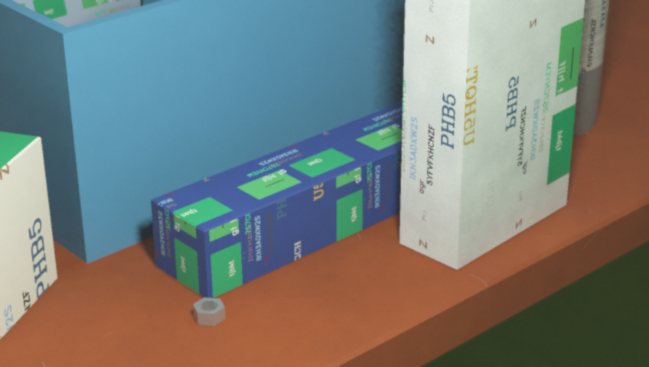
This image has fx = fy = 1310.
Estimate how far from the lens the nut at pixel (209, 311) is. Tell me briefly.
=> Somewhere near 59.3 centimeters.
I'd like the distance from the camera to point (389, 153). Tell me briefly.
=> Around 66.5 centimeters.
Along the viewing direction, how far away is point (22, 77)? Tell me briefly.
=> Roughly 63.2 centimeters from the viewpoint.
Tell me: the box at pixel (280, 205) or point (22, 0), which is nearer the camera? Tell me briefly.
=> The box at pixel (280, 205), by the look of it.
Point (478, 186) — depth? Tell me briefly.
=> Around 62.5 centimeters.
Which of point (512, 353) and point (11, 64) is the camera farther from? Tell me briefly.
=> Point (512, 353), I'd say.
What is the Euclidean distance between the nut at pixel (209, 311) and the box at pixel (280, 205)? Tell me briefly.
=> My estimate is 6.4 centimeters.
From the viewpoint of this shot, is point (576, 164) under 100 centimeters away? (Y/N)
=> Y
